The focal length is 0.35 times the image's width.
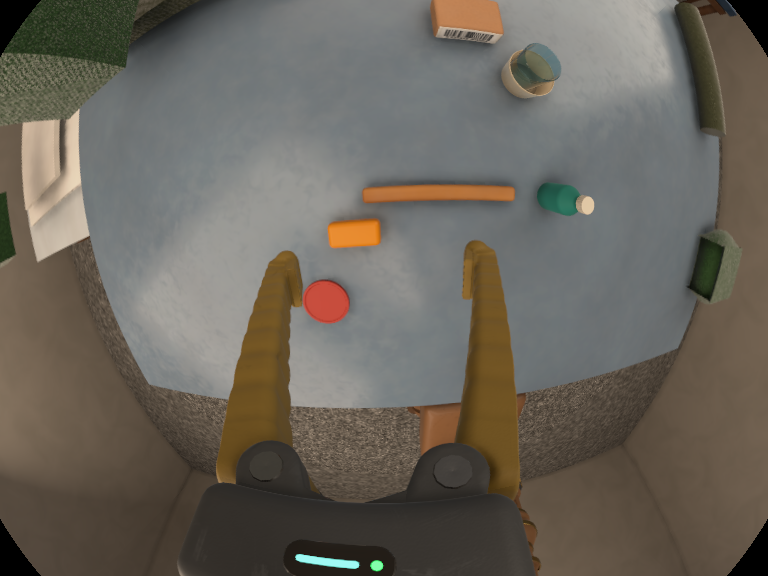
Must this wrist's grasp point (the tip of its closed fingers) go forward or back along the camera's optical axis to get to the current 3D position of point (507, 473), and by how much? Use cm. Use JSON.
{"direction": "back", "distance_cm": 18.2}

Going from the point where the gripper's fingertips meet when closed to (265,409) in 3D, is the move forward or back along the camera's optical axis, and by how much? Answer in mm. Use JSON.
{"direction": "back", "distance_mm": 157}

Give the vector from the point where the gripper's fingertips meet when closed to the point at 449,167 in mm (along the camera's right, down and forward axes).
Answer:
(127, -210, 236)

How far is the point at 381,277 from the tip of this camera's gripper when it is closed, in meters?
0.329

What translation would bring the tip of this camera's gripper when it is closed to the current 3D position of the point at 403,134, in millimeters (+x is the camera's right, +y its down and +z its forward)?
(39, -266, 213)

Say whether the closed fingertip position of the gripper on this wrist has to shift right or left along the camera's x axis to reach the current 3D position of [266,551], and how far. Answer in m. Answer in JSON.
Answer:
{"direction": "left", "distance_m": 0.018}

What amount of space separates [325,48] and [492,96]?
33.9cm

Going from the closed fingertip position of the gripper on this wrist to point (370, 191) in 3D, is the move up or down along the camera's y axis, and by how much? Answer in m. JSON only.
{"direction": "up", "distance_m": 0.156}

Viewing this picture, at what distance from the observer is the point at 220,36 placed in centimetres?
33.0

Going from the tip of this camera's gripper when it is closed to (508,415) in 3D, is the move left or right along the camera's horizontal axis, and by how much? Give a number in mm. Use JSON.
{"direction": "right", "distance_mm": 39}

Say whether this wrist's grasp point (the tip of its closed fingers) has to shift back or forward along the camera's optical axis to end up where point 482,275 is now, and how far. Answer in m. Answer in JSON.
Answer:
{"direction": "back", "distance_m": 0.070}

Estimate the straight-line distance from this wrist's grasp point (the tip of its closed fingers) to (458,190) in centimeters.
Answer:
31.7

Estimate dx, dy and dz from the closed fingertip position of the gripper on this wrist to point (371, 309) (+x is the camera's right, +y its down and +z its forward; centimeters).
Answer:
(-2.5, 6.7, 35.9)

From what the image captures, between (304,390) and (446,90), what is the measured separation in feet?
2.626

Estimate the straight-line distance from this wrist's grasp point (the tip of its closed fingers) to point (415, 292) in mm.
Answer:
350

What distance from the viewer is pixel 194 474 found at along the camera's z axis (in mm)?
2461

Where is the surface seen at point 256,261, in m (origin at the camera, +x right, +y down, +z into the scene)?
(-0.281, -0.058, 0.548)

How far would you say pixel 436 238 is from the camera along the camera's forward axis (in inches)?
20.74

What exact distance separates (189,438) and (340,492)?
1.816m

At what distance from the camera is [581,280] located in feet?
1.831
